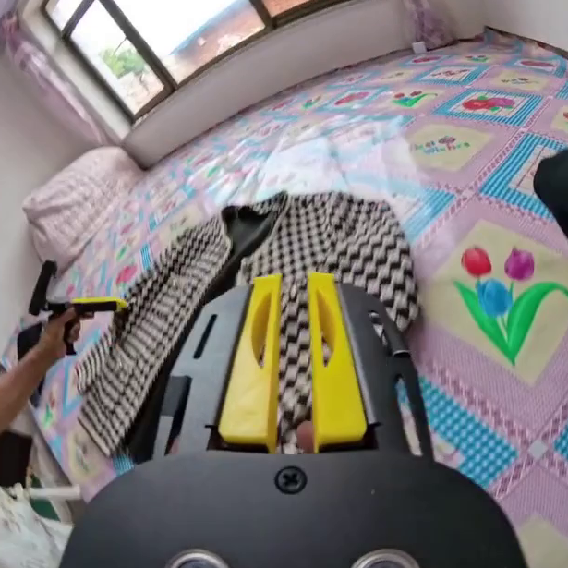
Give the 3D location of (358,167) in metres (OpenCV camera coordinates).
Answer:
(0.146, -0.231, 0.475)

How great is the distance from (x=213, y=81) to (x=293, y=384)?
5.499 feet

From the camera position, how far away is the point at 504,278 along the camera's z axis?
0.728ft

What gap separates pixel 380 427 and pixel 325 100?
1084 millimetres

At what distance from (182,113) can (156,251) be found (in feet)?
4.155

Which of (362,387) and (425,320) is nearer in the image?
(362,387)

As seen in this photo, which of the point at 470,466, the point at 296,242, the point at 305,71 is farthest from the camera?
the point at 305,71

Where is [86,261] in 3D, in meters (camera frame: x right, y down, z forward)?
(-1.060, -0.118, 1.177)

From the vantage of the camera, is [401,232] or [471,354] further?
[401,232]

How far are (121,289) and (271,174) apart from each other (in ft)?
1.759

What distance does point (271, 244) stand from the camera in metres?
0.437

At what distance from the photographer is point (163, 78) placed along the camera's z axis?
133.8cm

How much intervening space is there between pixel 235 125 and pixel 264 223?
1.036 meters

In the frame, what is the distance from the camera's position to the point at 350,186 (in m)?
0.450

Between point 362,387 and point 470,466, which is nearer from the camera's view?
point 362,387

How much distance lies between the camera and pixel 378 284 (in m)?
0.280

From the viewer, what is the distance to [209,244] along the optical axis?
542 millimetres

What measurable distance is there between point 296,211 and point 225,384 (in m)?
0.419

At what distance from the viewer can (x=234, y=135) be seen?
107.8 centimetres

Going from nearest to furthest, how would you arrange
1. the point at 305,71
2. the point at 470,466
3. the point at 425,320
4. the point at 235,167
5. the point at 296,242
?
the point at 470,466
the point at 425,320
the point at 296,242
the point at 235,167
the point at 305,71

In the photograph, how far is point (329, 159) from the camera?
1.791 ft

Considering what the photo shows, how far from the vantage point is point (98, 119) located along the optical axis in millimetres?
1439

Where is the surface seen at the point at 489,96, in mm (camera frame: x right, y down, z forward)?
(504, -473, 423)
